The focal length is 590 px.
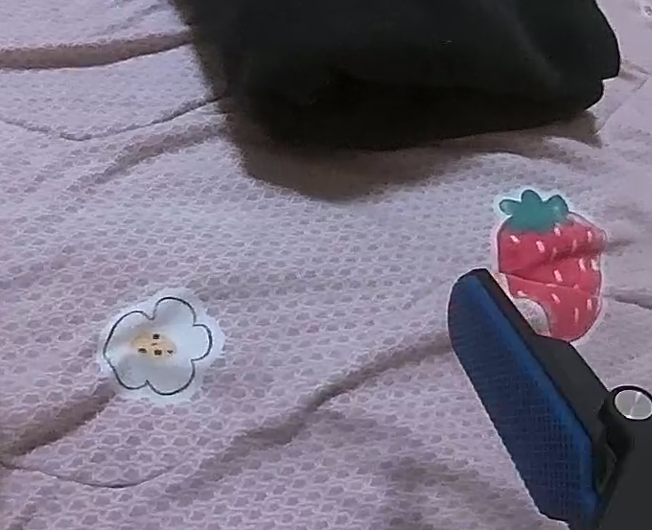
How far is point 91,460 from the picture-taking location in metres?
0.132

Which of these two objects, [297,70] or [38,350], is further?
[297,70]

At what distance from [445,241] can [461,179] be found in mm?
36

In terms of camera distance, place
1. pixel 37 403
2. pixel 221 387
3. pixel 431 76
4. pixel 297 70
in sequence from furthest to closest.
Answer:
1. pixel 431 76
2. pixel 297 70
3. pixel 221 387
4. pixel 37 403

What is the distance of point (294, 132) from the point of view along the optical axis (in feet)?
0.682

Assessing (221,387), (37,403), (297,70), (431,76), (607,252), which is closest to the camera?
(37,403)

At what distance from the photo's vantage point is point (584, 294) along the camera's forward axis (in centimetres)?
21.5

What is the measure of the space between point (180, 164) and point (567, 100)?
185mm

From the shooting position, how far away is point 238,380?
6.19 inches

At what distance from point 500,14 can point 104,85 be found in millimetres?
161

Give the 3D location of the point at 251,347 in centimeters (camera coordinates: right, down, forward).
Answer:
(-2.0, 2.3, 16.4)

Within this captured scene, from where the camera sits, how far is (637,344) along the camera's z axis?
21.0 cm

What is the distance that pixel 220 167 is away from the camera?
0.662 feet

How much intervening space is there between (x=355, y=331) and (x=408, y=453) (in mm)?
41

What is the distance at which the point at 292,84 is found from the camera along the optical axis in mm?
182

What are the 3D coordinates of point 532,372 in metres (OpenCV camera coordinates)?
(0.033, 0.018, 0.091)

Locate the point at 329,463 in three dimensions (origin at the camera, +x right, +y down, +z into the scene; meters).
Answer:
(0.003, 0.054, 0.155)

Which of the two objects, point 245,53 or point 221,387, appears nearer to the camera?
point 221,387

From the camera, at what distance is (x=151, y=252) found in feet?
0.558

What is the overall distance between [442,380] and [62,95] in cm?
16.4

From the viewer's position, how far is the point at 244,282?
0.574ft

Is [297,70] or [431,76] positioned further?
[431,76]

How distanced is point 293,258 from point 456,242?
63 millimetres
